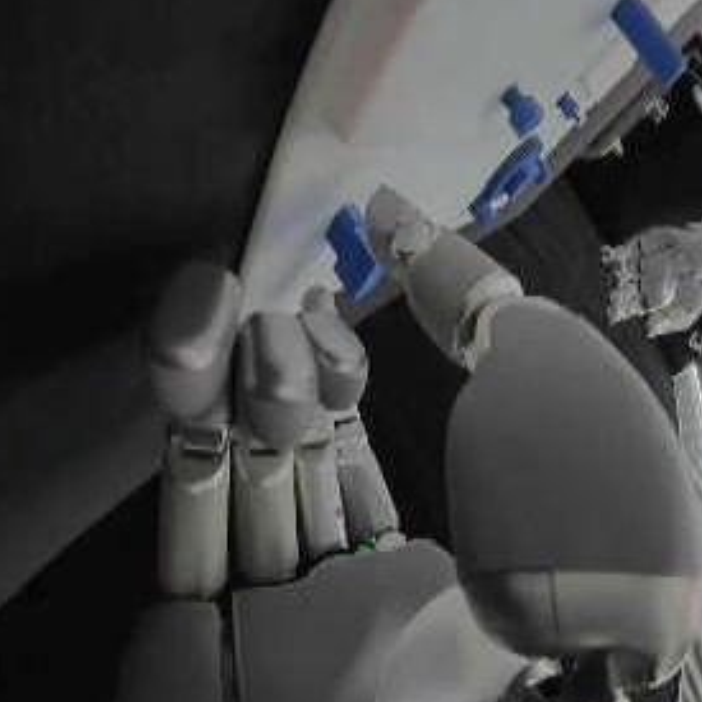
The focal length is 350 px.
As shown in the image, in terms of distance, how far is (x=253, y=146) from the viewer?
87mm

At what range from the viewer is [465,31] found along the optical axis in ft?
0.218

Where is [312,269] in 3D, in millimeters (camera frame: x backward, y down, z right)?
(-163, -31, -19)

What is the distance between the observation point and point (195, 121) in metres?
0.068

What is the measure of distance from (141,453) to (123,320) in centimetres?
11.8

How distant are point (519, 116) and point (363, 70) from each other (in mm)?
74

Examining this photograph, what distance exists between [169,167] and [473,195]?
25.0 cm

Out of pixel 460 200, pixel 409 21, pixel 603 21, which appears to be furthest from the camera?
pixel 460 200

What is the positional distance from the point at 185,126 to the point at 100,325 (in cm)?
5.8

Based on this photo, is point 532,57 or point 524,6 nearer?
point 524,6

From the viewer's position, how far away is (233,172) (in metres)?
0.089

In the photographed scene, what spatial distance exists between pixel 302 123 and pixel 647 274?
0.475 m

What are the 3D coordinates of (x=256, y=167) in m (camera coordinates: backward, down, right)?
(-0.094, -0.043, -0.029)

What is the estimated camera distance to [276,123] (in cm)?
8.6

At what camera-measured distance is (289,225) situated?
12.0 cm

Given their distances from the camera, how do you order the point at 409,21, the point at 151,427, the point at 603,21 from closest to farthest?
the point at 409,21 < the point at 603,21 < the point at 151,427

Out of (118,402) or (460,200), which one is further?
(460,200)

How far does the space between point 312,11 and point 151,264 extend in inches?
2.74

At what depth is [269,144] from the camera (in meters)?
0.090

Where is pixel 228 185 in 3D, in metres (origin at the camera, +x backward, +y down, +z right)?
(-0.092, -0.037, -0.036)

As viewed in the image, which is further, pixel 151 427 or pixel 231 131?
pixel 151 427

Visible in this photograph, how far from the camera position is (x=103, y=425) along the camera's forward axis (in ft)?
0.436

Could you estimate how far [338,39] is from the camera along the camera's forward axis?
0.217 ft
